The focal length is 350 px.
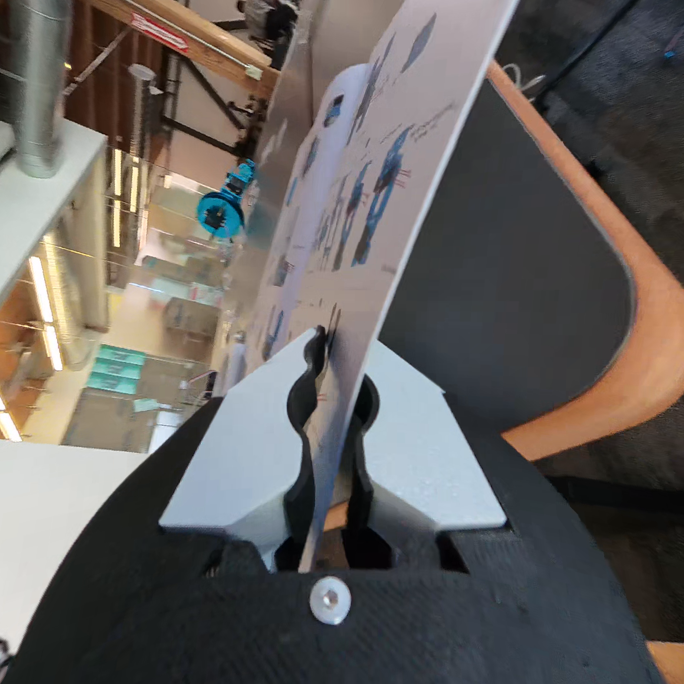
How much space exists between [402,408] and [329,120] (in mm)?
293

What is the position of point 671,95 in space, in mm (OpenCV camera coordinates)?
(983, -732, 1094)

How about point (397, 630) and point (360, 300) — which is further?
point (360, 300)

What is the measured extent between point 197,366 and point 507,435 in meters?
3.298

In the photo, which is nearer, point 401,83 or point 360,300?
point 360,300

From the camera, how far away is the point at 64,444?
2338 mm

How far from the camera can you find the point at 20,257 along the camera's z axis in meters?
2.872

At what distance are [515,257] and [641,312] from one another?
3.6cm

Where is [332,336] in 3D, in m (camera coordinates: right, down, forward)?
(-0.004, -0.002, 0.140)

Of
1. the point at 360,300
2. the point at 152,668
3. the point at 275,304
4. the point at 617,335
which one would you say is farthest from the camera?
the point at 275,304

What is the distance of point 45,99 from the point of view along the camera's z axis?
2913 millimetres

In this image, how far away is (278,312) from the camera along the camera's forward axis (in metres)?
0.309

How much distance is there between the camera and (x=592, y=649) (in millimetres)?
47

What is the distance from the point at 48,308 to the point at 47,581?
3.543 meters

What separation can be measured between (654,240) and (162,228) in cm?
425.8

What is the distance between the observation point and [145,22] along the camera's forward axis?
3.214 metres

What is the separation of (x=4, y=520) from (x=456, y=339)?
111.54 inches

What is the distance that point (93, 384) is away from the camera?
2.626 metres

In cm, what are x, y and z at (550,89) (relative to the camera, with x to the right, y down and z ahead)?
(87.3, -105.1, 152.6)

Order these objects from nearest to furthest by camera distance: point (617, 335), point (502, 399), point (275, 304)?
point (617, 335), point (502, 399), point (275, 304)

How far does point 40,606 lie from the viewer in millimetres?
51

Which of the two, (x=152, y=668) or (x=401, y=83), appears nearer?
(x=152, y=668)

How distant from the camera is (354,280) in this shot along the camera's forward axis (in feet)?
0.444
